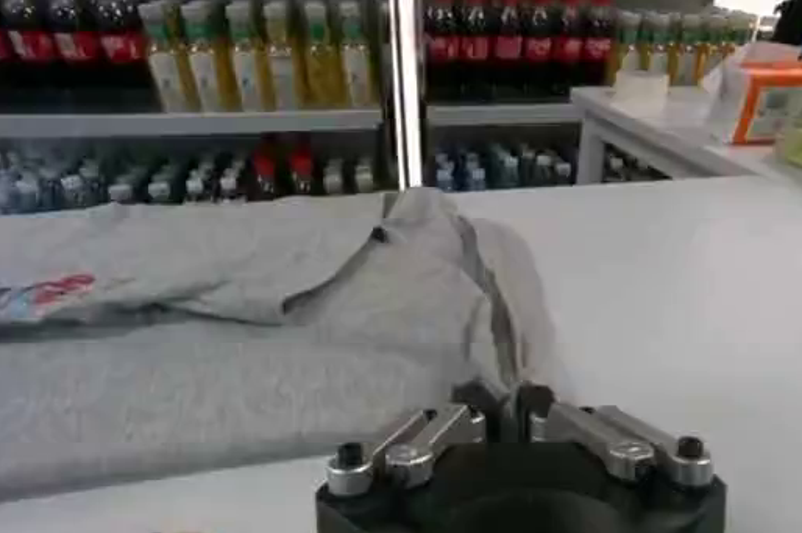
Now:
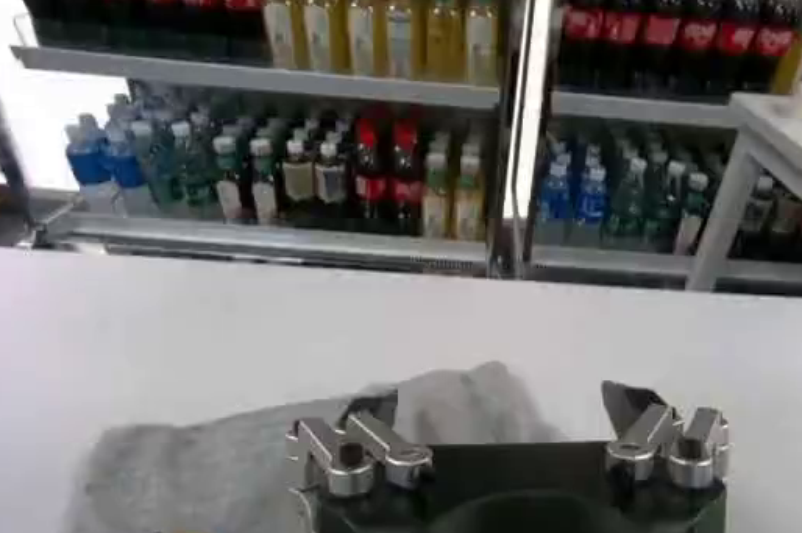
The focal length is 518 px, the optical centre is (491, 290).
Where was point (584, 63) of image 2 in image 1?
[450, 81]
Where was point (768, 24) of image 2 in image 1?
[591, 34]
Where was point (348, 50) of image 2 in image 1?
[236, 90]
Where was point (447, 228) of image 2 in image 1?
hidden
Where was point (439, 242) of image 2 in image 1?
hidden
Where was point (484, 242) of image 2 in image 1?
hidden
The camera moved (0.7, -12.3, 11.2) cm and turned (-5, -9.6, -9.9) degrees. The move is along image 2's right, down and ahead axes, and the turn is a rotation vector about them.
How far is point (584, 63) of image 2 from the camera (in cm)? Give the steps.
Match in image 1: (450, 81)
Lens distortion: small
With the camera's turn undone = (450, 81) rotated by (5, 9.6, 9.9) degrees = (579, 28)
Disparity in y = 28 - 63 = -35 px
Pixels from centre = 28 - 290 = -262 px
Depth = (focal length * move down - pixels from centre * move ahead) / disparity = (518 * (-12.3) - (-262) * 11.2) / (-35) = (-6371.4 - (-2934.4)) / (-35) = -3437 / (-35) = 98.2 cm
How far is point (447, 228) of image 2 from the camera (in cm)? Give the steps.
Match in image 1: hidden, so can't triangulate
Depth: about 112.7 cm
